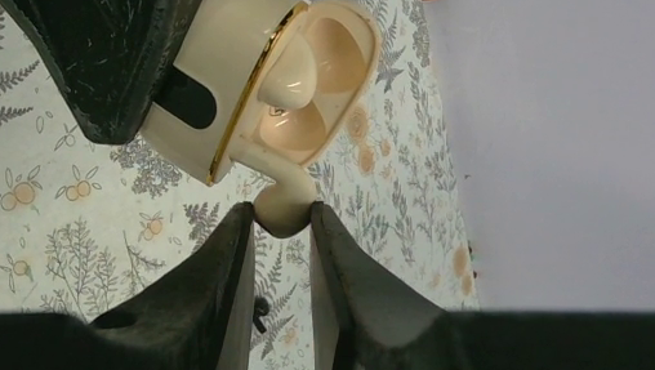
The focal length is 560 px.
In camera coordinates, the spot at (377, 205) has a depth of 23.6 in.
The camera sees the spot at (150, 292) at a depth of 3.4 in.
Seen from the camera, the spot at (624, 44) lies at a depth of 23.0 in.
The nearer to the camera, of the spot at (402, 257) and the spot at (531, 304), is the spot at (402, 257).
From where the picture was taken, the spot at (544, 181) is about 27.8 in away.
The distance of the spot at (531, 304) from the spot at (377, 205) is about 13.2 in.
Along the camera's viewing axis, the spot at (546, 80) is 25.4 in out.
